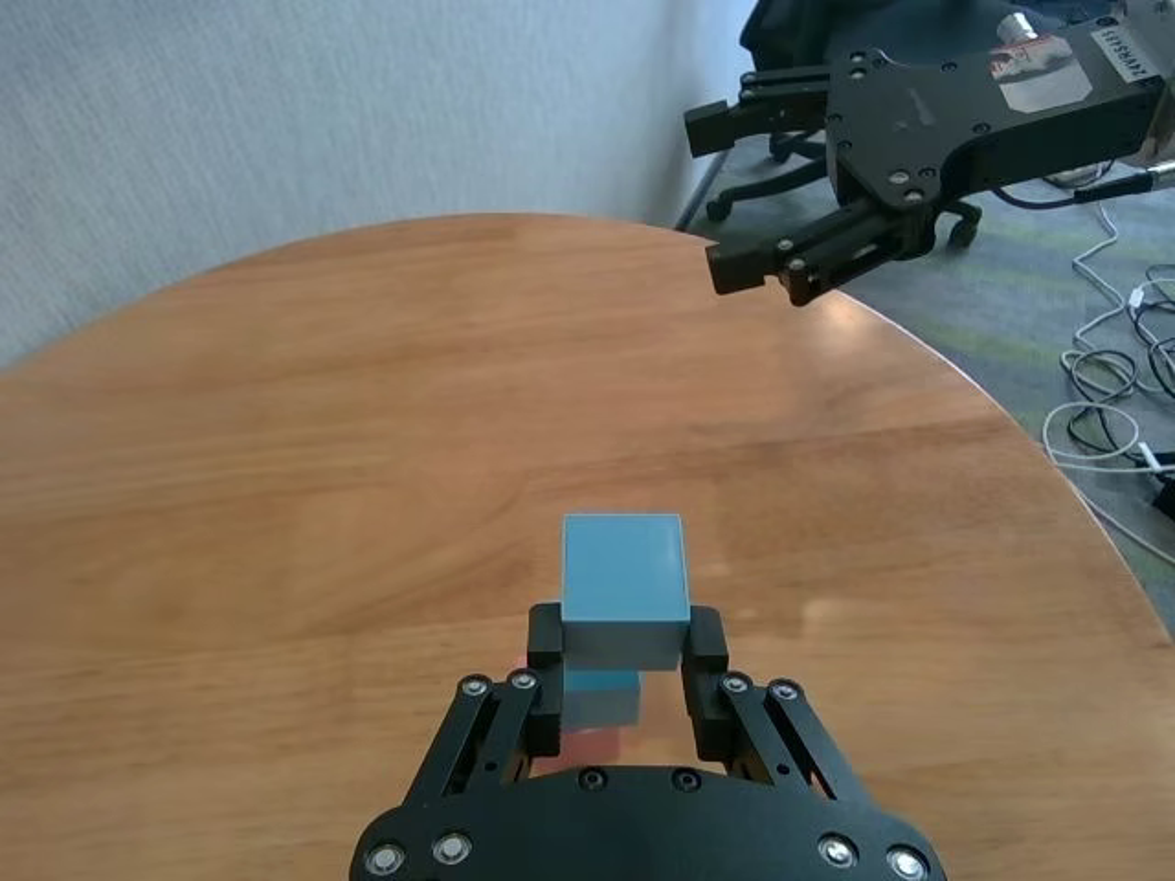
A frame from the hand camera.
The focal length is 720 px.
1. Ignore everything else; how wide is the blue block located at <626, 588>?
2.9cm
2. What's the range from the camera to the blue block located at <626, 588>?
17.1cm
